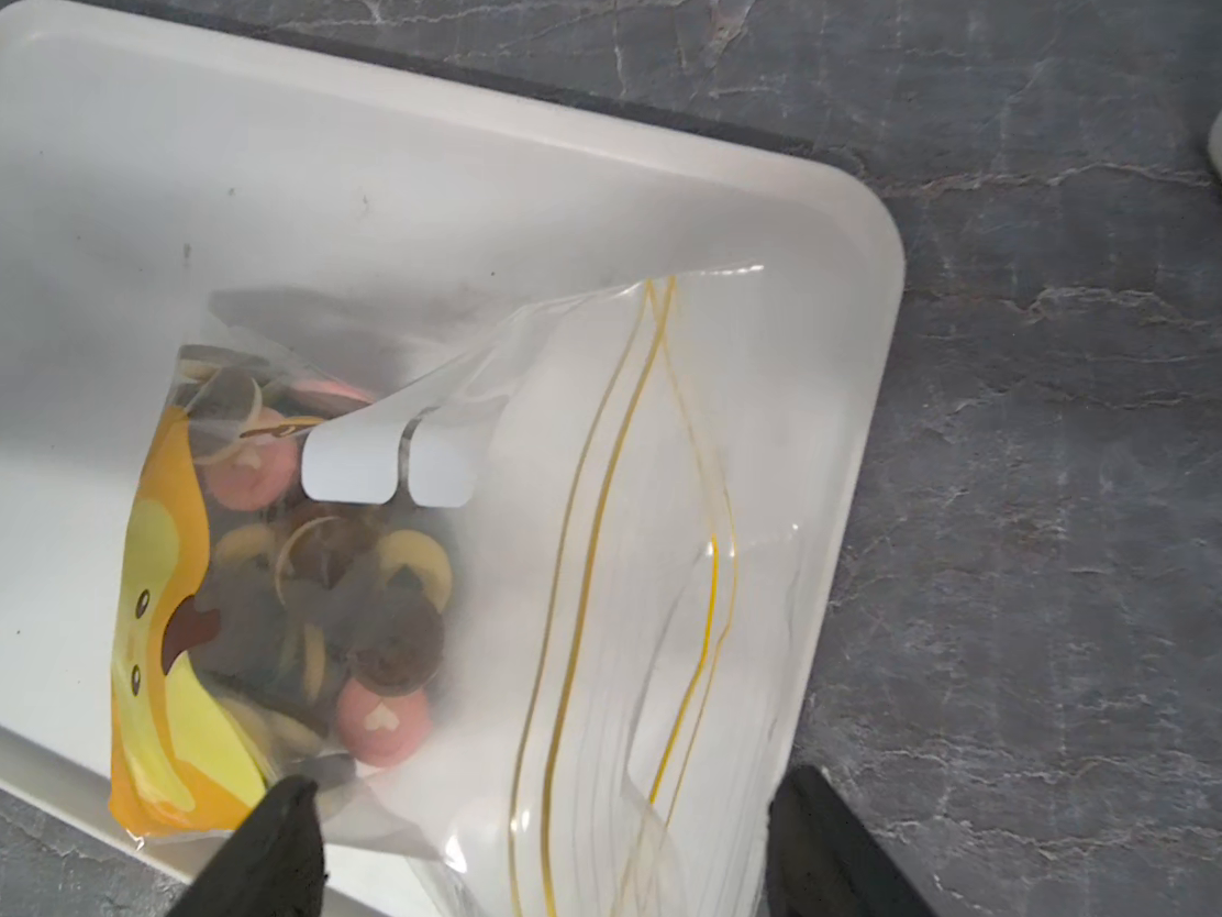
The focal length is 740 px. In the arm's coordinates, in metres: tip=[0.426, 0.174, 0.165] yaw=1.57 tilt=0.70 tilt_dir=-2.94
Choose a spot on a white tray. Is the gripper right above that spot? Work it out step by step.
White tray: pixel (159, 168)
Spot straight below the gripper: (611, 692)
Error right in the picture ≈ -0.180 m
Error up in the picture ≈ 0.183 m
Picture right, in the arm's axes = (cos(yaw), sin(yaw)) = (cos(1.57), sin(1.57)) = (0.001, 1.000)
Picture up, in the arm's axes = (-sin(yaw), cos(yaw)) = (-1.000, 0.001)
Move = error right · picture right + error up · picture up = -0.180 · (0.001, 1.000) + 0.183 · (-1.000, 0.001) = (-0.183, -0.180) m
Goal = tip + move = (0.426, 0.174) + (-0.183, -0.180) = (0.243, -0.006) m
Length of the move = √((-0.183)² + (-0.180)²) = 0.257 m
Lined up (within 0.02 m)? 0.257 ≥ 0.02, so no
